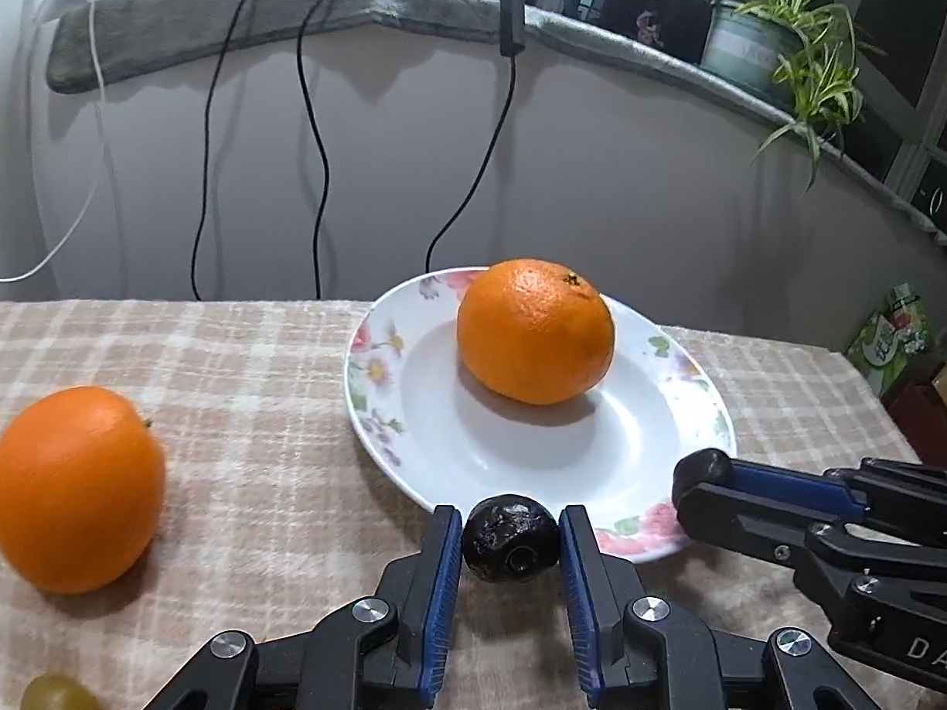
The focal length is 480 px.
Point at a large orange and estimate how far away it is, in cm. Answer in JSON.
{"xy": [536, 330], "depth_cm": 19.1}
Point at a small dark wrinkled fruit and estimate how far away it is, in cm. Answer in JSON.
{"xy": [510, 541], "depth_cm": 11.4}
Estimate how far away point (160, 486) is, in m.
0.125
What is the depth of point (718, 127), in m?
0.393
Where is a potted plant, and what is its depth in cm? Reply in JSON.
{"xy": [775, 39], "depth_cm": 35.3}
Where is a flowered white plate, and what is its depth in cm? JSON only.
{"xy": [375, 379], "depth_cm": 18.4}
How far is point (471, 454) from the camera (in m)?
0.196
